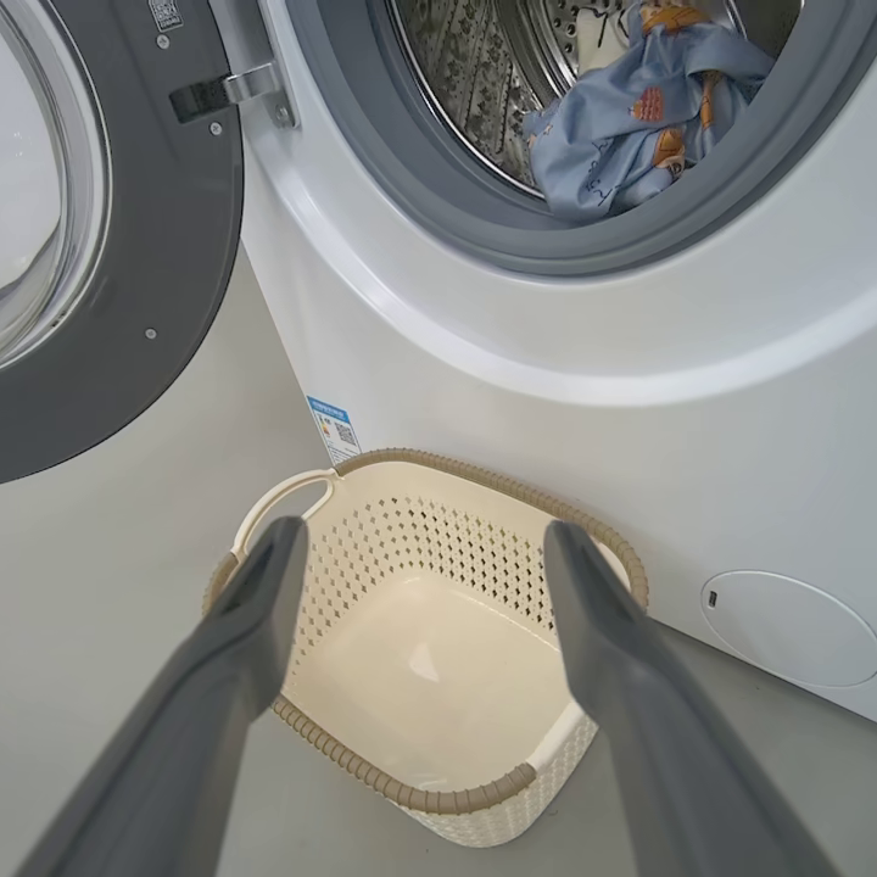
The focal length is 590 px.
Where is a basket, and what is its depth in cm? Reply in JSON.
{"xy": [425, 692], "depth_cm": 46.7}
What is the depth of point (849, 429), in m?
0.27
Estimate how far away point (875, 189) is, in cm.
22.1
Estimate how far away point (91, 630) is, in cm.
55.6
